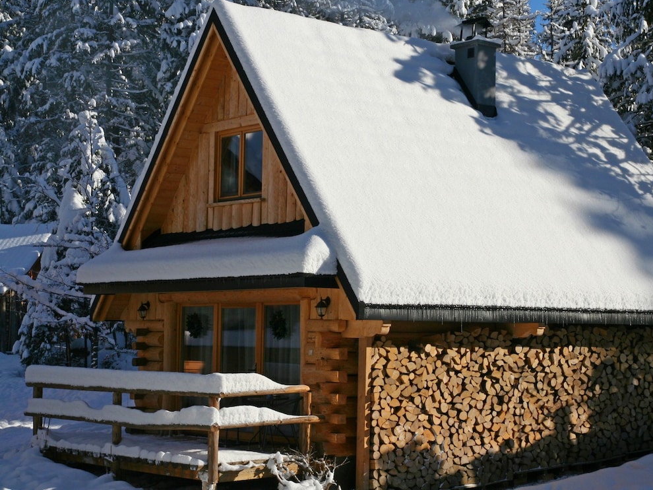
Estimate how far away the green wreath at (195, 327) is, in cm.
1207.8
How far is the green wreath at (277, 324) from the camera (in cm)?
1088.3
